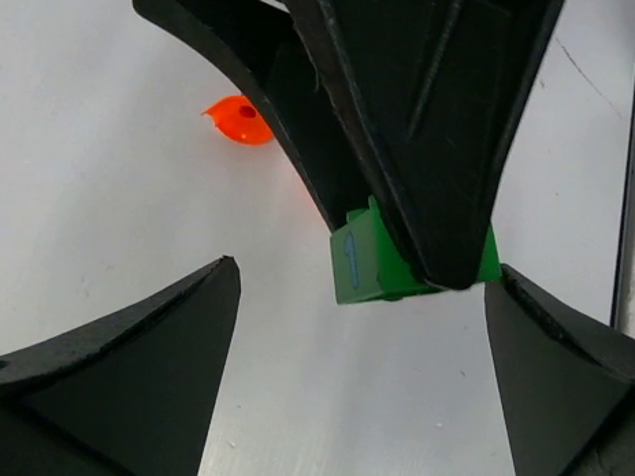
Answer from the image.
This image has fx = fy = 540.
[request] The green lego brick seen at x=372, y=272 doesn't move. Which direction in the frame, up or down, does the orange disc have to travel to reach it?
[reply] down
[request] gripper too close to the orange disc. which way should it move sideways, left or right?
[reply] right
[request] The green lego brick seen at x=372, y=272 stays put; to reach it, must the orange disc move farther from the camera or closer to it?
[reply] closer
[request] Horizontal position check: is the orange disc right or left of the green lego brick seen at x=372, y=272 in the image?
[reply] left
